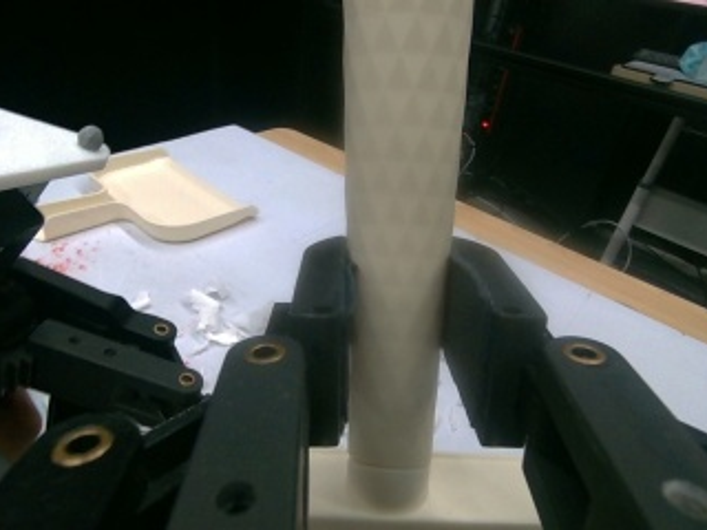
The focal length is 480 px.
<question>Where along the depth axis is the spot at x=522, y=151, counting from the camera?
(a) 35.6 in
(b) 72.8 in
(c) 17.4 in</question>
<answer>(b) 72.8 in</answer>
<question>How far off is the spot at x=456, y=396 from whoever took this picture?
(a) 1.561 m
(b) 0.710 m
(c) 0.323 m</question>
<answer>(c) 0.323 m</answer>
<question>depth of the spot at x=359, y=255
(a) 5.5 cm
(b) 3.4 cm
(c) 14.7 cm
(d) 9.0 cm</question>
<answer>(d) 9.0 cm</answer>
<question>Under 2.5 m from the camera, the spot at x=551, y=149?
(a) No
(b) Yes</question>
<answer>(b) Yes</answer>
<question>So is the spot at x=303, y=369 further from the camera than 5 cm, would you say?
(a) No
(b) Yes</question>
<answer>(b) Yes</answer>
